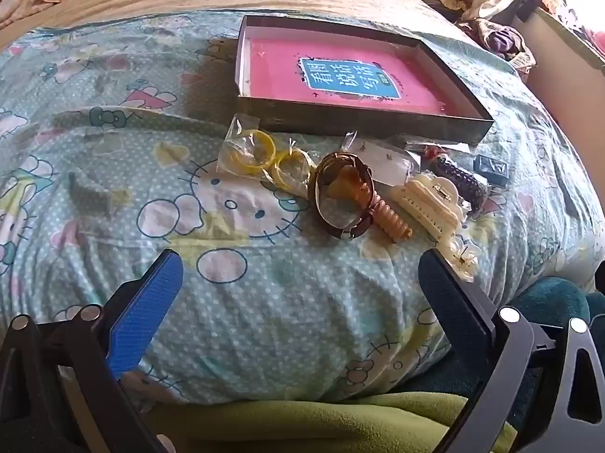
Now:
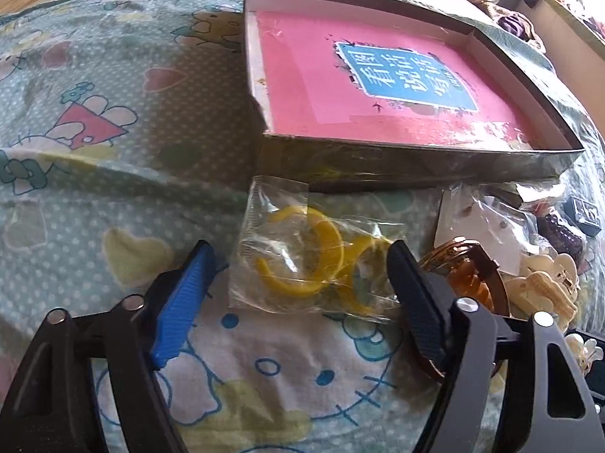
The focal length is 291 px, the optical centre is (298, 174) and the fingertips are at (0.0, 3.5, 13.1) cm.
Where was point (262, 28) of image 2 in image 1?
[253, 50]
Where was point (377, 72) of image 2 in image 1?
[322, 75]
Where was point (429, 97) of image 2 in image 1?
[357, 89]
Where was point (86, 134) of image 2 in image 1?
[146, 105]
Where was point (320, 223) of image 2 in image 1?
[263, 137]
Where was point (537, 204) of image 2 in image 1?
[427, 149]
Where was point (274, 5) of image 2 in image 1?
[262, 34]
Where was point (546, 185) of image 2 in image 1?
[451, 143]
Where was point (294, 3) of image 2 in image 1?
[276, 32]
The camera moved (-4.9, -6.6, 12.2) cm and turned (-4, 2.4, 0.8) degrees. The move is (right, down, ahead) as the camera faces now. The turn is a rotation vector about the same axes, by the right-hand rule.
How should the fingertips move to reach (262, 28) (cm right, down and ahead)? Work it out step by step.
Same point in image 1: (253, 50)
Lens distortion: too large to triangulate
Estimated depth ≈ 23.5 cm
Right of the camera ≈ -3.2 cm
Down from the camera ≈ -13.1 cm
Offset = (right, down, depth) - fingertips = (-3.2, -13.1, 23.5) - (0.0, 3.5, 13.1) = (-3.2, -16.6, 10.4) cm
Between the fingers? no
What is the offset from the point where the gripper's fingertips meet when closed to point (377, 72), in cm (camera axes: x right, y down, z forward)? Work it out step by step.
Same point in image 1: (322, 75)
Lens distortion: too large to triangulate
Estimated depth ≈ 21.6 cm
Right of the camera ≈ 6.3 cm
Down from the camera ≈ -8.2 cm
Offset = (right, down, depth) - fingertips = (6.3, -8.2, 21.6) - (0.0, 3.5, 13.1) = (6.3, -11.7, 8.5) cm
Between the fingers? no
